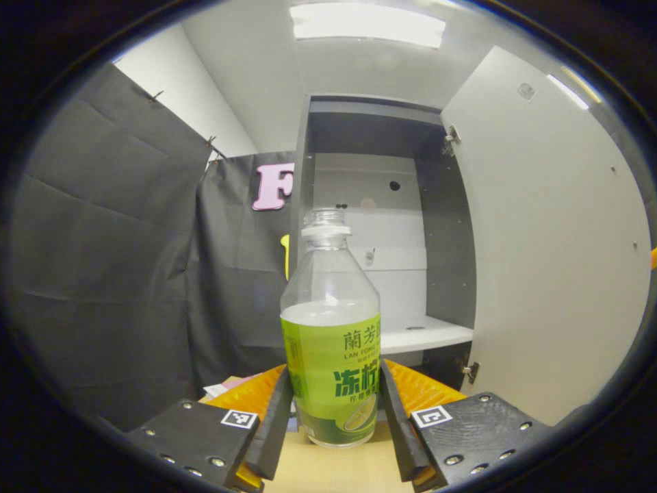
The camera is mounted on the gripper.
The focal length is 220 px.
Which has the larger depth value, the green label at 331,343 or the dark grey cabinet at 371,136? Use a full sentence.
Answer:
Between the dark grey cabinet at 371,136 and the green label at 331,343, the one that lies farther from the camera is the dark grey cabinet.
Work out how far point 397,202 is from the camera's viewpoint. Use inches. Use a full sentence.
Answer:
The camera sees point 397,202 at a depth of 27.7 in.
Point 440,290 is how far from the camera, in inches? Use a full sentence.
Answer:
The camera sees point 440,290 at a depth of 21.7 in.
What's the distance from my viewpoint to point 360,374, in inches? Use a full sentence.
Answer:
Along the camera's viewing axis, point 360,374 is 3.9 in out.
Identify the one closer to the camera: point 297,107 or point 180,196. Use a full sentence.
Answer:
Between point 297,107 and point 180,196, the one that comes first in depth is point 180,196.
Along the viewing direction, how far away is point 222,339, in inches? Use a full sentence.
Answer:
Point 222,339 is at a depth of 34.0 in.
